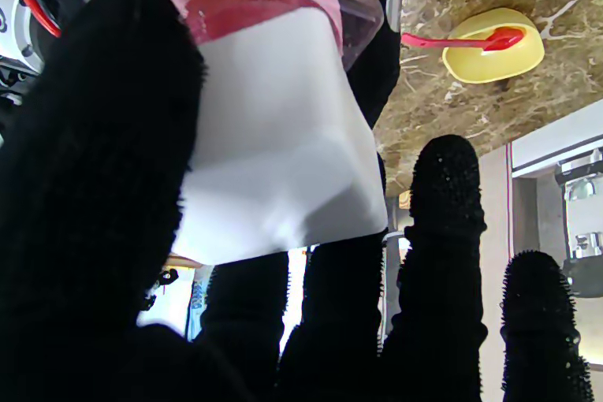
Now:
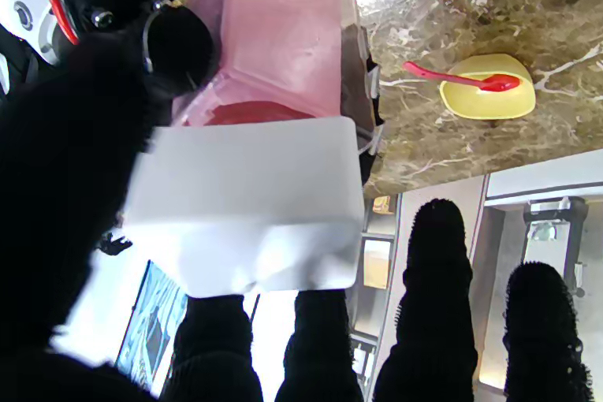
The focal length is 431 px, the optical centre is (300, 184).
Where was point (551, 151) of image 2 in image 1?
[570, 104]
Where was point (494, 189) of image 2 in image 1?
[519, 158]
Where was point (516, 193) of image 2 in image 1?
[543, 157]
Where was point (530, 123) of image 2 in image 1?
[543, 77]
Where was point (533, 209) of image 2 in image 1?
[564, 169]
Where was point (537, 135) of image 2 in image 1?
[552, 89]
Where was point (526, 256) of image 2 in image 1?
[568, 218]
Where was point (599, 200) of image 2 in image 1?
out of view
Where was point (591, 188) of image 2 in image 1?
out of view
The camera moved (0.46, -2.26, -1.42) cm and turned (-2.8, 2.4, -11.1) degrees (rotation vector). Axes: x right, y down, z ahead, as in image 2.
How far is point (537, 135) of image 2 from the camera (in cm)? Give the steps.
In image 1: (552, 89)
Lens distortion: small
With the camera's turn undone = (552, 89) rotated by (2.8, -2.4, 11.1) degrees = (546, 117)
Shift in y = 117 - 135 = -18 px
Pixels from centre = 117 - 184 = -67 px
Depth = (focal length * move down - pixels from centre * move ahead) / shift = (431 * (-2.26) - (-67) * (-1.42)) / (-18) = (-974.06 - 95.14) / (-18) = -1069.2 / (-18) = 59.4 cm
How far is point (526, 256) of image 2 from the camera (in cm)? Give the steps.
In image 1: (568, 218)
Lens distortion: small
With the camera's turn undone = (568, 218) rotated by (2.8, -2.4, 11.1) degrees = (533, 244)
Shift in y = 244 - 256 = -12 px
Pixels from centre = 244 - 184 = 60 px
Depth = (focal length * move down - pixels from centre * move ahead) / shift = (431 * (-2.26) - 60 * (-1.42)) / (-12) = (-974.06 - (-85.2)) / (-12) = -888.86 / (-12) = 74.1 cm
